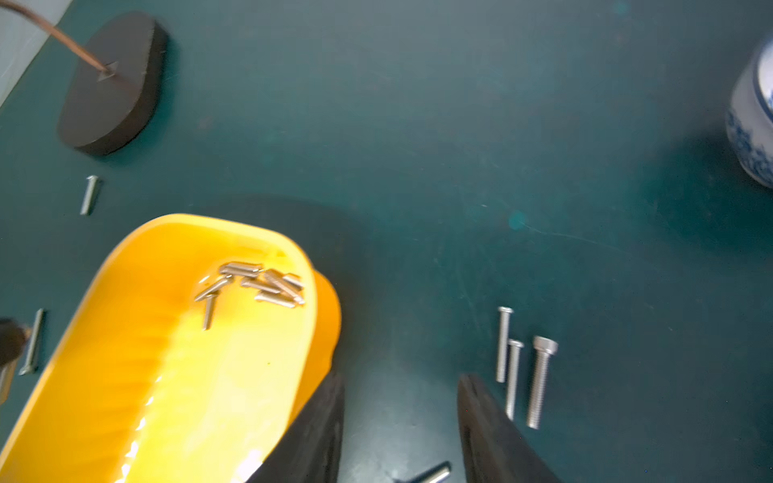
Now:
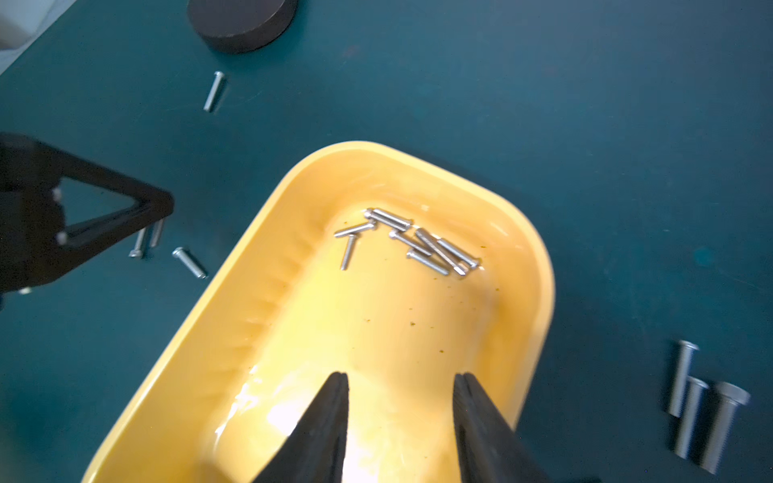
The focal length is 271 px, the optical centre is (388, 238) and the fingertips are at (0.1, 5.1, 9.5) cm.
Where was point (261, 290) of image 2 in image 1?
[120, 374]
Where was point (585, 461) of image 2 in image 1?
[432, 448]
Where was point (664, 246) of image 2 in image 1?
[483, 221]
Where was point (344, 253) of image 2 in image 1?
[205, 314]
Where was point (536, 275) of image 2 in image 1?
[326, 292]
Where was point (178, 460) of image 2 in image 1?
out of view
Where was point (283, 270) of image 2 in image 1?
[143, 349]
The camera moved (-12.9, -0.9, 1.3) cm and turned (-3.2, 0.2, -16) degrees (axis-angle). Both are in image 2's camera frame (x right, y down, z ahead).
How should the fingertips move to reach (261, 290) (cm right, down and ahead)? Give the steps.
Same point in image 1: (120, 374)
Lens distortion: small
With the camera's turn undone = (120, 374) rotated by (3.2, -0.2, 16) degrees = (98, 279)
Parallax in x = 98 - 261 = -163 px
Pixels from centre = 98 - 388 = -290 px
Depth = (focal length * move right - pixels from centre * move ahead) / parallax = (271 * (-12.9) - (-290) * 1.3) / (-163) = (-3495.9 - (-377)) / (-163) = -3118.9 / (-163) = 19.1 cm
Right of the camera: about -8.9 cm
Down from the camera: about 3.4 cm
Offset = (right, down, depth) - fingertips = (-8.9, 3.4, 19.1) - (0.1, 5.1, 9.5) = (-9.0, -1.7, 9.6) cm
Between the fingers? no
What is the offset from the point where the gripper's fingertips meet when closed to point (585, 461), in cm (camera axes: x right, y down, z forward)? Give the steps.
Same point in image 1: (432, 448)
Lens distortion: small
With the camera's turn undone = (432, 448) rotated by (3.2, -0.2, 16) degrees = (374, 428)
Parallax in x = 374 - 585 = -211 px
Pixels from centre = 374 - 388 = -14 px
Depth = (focal length * move right - pixels from centre * move ahead) / parallax = (271 * (-12.9) - (-14) * 1.3) / (-211) = (-3495.9 - (-18.2)) / (-211) = -3477.7 / (-211) = 16.5 cm
Right of the camera: about 12.0 cm
Down from the camera: about 12.7 cm
Offset = (right, down, depth) - fingertips = (12.0, 12.7, 16.5) - (0.1, 5.1, 9.5) = (11.9, 7.6, 7.0) cm
Between the fingers? no
